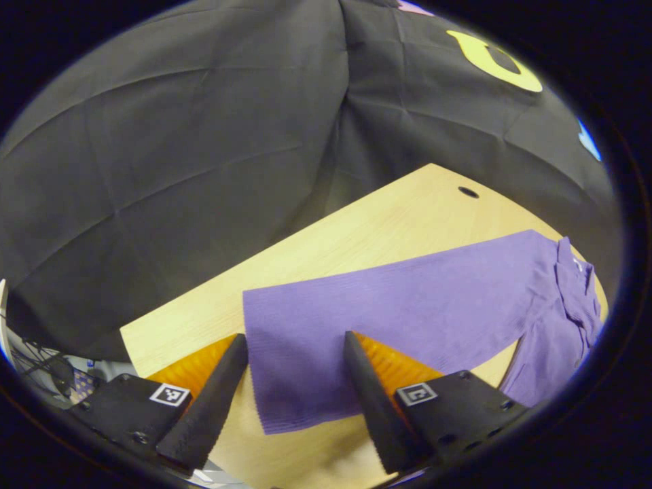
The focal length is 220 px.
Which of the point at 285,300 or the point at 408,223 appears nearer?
the point at 285,300

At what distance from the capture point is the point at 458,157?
1.976 feet

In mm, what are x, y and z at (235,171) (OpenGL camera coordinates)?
(-290, 277, -633)

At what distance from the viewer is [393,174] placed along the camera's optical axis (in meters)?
0.863

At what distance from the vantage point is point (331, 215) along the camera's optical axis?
0.956 feet

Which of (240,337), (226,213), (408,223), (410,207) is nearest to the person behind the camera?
(240,337)

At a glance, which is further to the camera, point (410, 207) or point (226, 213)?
point (226, 213)

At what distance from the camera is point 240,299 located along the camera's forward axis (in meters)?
0.169

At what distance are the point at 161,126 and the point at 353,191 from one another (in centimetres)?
89.9

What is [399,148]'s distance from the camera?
77.6cm

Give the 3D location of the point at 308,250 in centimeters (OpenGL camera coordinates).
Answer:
(-1.8, -0.7, -23.1)

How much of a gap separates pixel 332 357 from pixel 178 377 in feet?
0.350

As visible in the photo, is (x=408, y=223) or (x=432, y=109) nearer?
(x=408, y=223)

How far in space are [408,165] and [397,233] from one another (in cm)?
66.9

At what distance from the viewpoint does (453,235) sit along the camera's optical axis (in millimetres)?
285

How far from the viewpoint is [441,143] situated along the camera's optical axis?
626 mm

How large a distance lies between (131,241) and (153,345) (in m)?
0.533

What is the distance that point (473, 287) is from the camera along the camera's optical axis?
8.12 inches

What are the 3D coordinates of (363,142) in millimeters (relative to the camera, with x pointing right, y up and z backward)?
(186, 523, -886)

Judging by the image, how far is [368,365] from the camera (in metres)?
0.102

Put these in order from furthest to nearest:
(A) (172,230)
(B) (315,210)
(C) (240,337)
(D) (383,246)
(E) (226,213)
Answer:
(B) (315,210), (E) (226,213), (A) (172,230), (D) (383,246), (C) (240,337)

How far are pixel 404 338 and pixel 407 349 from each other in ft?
0.037

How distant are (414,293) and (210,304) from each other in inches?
7.40
